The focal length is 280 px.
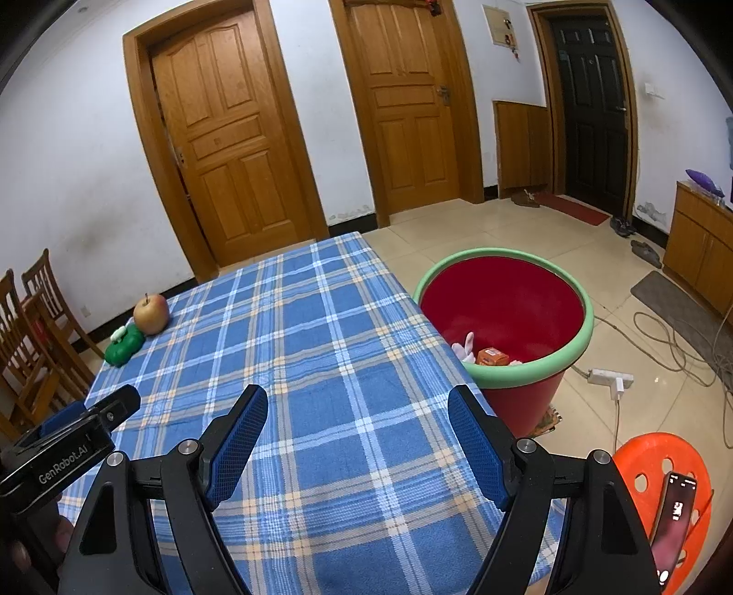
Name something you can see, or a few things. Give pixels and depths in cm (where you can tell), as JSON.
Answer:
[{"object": "phone", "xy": [672, 517]}, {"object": "orange box", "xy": [492, 357], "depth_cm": 48.1}, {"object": "power strip", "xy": [609, 378]}, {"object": "orange stool", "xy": [664, 486]}, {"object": "wooden cabinet", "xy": [700, 242]}]

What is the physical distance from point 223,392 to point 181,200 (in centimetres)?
185.4

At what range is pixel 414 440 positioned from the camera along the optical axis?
19.5 centimetres

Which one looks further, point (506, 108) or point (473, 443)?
point (506, 108)

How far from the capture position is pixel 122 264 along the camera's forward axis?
1.457 metres

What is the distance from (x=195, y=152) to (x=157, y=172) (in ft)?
1.204

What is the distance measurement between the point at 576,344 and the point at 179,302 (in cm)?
62.6

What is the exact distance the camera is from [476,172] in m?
1.952

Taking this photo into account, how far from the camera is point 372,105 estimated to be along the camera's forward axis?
5.349 feet

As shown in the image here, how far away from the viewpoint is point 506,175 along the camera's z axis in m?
2.021

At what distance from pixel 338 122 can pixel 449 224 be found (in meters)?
1.015

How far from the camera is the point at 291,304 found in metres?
0.376

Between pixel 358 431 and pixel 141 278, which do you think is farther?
pixel 141 278

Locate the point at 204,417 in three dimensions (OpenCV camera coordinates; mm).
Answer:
(-159, 106, 244)

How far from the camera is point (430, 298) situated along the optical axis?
0.406 metres

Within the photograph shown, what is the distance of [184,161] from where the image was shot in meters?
1.506

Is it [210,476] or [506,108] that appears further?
[506,108]

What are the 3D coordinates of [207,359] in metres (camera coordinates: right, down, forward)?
(-0.193, 0.059, 0.318)
